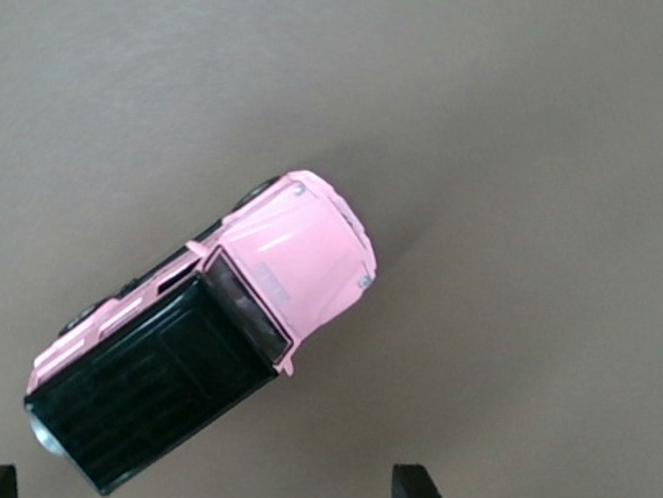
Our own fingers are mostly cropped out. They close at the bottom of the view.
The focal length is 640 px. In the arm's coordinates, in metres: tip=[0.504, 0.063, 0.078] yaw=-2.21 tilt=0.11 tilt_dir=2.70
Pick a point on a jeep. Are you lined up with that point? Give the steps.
Jeep: at (209, 347)
Spot straight below the gripper: (211, 406)
Gap right in the image ≈ 0.000 m
Gap up in the image ≈ 0.020 m
Image right, in the arm's axes = (cos(yaw), sin(yaw)) = (cos(-2.21), sin(-2.21)) = (-0.597, -0.803)
Image up, in the arm's axes = (-sin(yaw), cos(yaw)) = (0.803, -0.597)
Move = gap right × image right + gap up × image up = 0.000 × (-0.597, -0.803) + 0.020 × (0.803, -0.597) = (0.016, -0.012) m
Target = tip + move = (0.504, 0.063) + (0.016, -0.012) = (0.520, 0.051) m
Distance to move = √(0.016² + (-0.012)²) = 0.02000 m
Lined up (within 0.02 m)? 0.02000 ≥ 0.02, so no
